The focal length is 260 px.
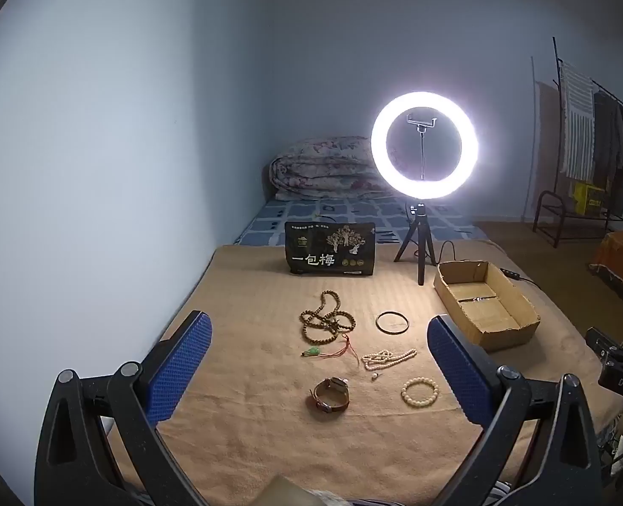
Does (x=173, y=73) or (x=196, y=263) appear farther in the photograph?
(x=196, y=263)

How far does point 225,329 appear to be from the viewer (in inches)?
20.26

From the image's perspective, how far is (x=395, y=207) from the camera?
1.24m

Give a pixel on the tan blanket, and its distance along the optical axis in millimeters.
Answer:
(248,431), 313 millimeters

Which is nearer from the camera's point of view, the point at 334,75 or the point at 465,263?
the point at 465,263

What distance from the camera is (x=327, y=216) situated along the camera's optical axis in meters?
1.17

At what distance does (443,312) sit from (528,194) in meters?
2.16

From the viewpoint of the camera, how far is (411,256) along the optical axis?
0.77 m

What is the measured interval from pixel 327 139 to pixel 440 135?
0.93 m

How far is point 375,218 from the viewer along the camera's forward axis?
111.6 cm

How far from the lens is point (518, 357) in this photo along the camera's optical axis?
0.36 m

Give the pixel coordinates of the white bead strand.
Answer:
[386, 358]

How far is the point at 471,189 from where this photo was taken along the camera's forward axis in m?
1.78

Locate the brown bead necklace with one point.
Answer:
[327,319]

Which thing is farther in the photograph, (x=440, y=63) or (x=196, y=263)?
(x=440, y=63)

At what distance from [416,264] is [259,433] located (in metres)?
0.61

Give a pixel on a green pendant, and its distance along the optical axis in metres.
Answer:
(313, 350), 0.461 metres

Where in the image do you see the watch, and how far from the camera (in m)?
(331, 394), 0.374 m

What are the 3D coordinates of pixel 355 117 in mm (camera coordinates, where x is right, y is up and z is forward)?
(290, 909, 1572)

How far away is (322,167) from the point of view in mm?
1323

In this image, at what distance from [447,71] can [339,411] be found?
6.788 ft

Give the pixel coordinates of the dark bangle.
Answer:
[392, 323]

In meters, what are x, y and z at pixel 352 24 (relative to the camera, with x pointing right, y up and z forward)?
(0.274, 1.535, 1.251)
